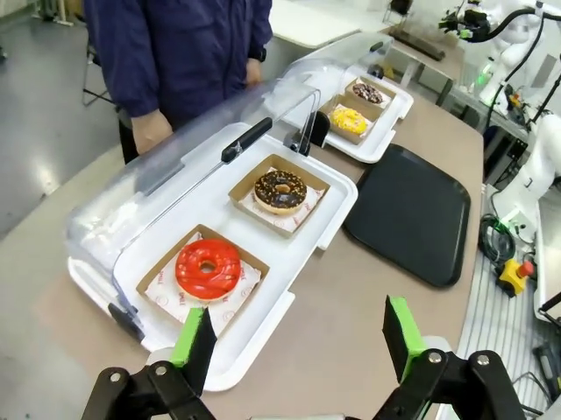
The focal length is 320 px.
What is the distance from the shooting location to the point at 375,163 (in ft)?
2.30

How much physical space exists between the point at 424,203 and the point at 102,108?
2066mm

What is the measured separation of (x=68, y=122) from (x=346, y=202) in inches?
78.42

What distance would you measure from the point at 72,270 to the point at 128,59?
0.39 m

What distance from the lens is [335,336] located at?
438 mm

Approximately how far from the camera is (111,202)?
325 millimetres

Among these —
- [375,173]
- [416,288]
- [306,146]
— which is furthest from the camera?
[375,173]

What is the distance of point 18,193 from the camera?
1326 mm

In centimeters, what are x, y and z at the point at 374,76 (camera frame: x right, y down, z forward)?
(31.4, -46.0, 95.8)

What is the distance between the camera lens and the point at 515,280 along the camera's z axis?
2.249ft

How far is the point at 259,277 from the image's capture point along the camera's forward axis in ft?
1.52

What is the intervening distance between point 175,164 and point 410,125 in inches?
29.04

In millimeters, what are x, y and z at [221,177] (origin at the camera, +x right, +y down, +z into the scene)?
(-109, -70, 580)

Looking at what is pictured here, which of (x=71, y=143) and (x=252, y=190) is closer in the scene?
(x=252, y=190)

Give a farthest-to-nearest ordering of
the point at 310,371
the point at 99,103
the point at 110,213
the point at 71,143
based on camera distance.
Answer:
the point at 99,103 → the point at 71,143 → the point at 310,371 → the point at 110,213

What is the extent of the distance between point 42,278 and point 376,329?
1386 millimetres

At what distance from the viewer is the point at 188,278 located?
16.36 inches

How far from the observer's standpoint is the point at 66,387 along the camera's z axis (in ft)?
2.91

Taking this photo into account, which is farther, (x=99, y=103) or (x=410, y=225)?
(x=99, y=103)

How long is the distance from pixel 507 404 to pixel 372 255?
48.8 centimetres

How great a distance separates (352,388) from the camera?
39.1cm

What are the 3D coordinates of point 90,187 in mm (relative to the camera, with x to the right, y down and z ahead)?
(-1002, -143, 1473)
